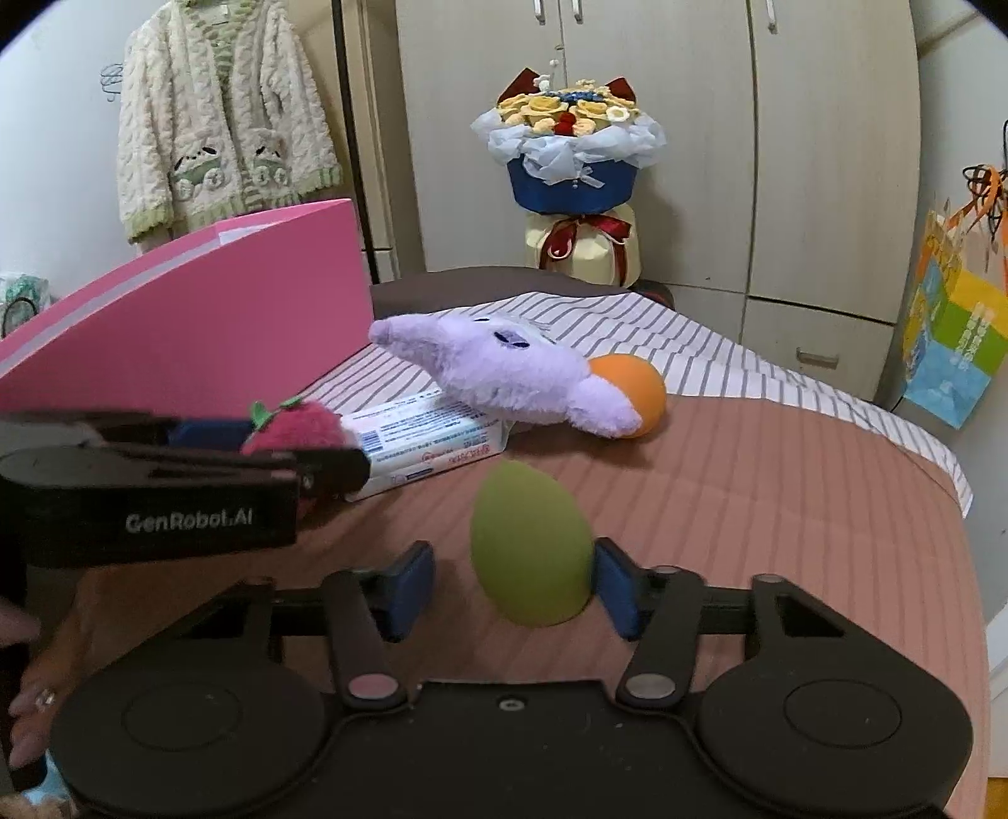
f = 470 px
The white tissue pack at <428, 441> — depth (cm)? It's roughly 20.7 cm from the lens.
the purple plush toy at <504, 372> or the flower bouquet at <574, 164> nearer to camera The purple plush toy is nearer.
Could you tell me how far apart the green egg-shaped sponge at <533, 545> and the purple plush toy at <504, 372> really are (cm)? roughly 7.8 cm
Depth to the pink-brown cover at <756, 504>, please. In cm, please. Roughly 18.6 cm from the viewpoint.
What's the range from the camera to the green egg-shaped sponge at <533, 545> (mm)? Roughly 134 mm from the viewpoint.
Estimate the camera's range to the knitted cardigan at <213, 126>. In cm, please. Roughly 70.0 cm from the viewpoint.
